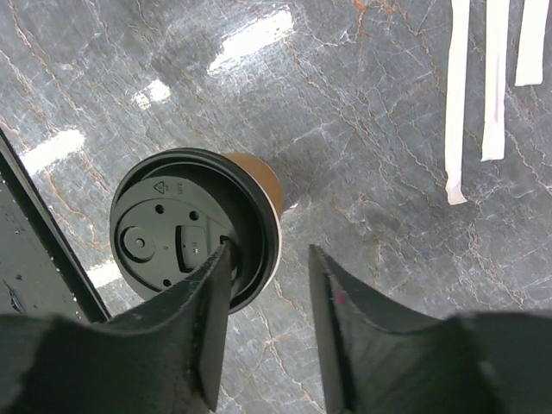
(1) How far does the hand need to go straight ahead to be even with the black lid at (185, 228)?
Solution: 0.5 inches
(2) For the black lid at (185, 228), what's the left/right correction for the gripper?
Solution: 1.5 inches to the left
